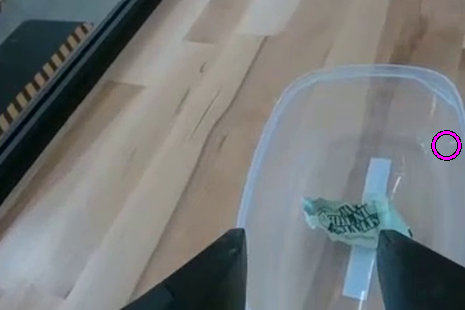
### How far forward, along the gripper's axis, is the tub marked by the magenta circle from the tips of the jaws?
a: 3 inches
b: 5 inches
b

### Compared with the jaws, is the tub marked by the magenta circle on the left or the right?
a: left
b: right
b

